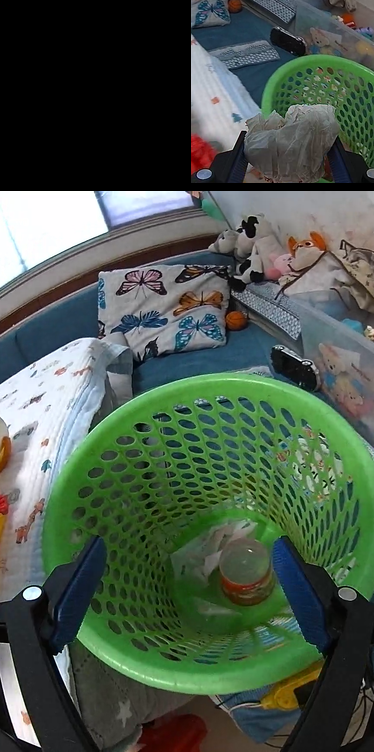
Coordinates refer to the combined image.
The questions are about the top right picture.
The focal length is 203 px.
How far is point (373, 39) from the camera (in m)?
0.882
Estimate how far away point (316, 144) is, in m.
0.104
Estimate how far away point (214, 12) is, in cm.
98.2
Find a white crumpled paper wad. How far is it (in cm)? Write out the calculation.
Position in the image: (290, 144)
Endpoints: (245, 139), (331, 146)
Size in the image = sqrt((331 - 245)**2 + (146 - 139)**2) = 86 px
Actual size ~ 4.6 cm
Depth = focal length * actual size / size in the image = 203 * 4.6 / 86 = 10.9 cm
